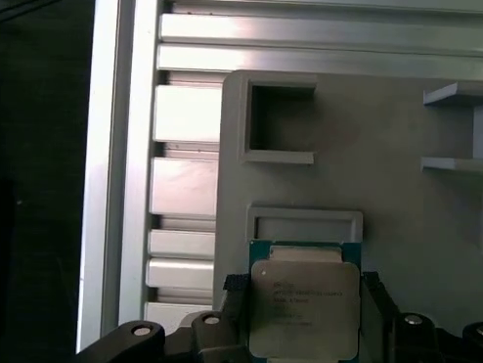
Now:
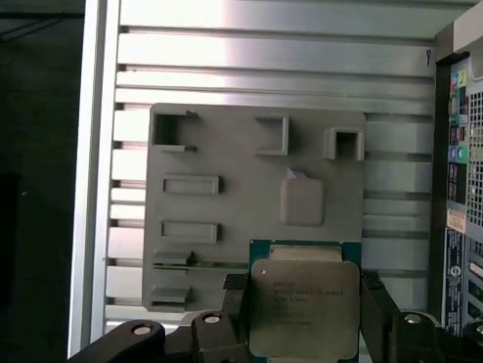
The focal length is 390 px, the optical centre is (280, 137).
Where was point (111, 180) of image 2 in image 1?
[148, 214]
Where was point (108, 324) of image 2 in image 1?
out of view
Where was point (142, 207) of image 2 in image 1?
[205, 266]
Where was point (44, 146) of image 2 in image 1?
[44, 146]
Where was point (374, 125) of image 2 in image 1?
out of view
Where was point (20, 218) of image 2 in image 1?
[15, 231]
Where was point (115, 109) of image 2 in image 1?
[156, 83]
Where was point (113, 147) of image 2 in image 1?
[151, 153]
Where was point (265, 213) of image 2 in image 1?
[440, 280]
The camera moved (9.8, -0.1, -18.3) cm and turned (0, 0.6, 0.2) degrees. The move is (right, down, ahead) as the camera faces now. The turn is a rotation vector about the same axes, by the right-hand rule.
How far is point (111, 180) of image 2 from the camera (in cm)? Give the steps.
Match in image 1: (148, 214)
Lens distortion: small
With the camera's turn undone = (148, 214) rotated by (0, -0.6, -0.2) degrees = (144, 215)
Shift in y = 215 − 180 = 35 px
Pixels from centre = 215 − 137 = 78 px
Depth = (focal length × move down − pixels from centre × move ahead) ÷ shift = (390 × (-0.1) − 78 × (-18.3)) ÷ 35 = (-39 − (-1427.4)) ÷ 35 = 1388.4 ÷ 35 = 39.7 cm
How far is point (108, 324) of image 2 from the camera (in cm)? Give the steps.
Match in image 1: out of view, so can't triangulate
Depth ≈ 39.2 cm
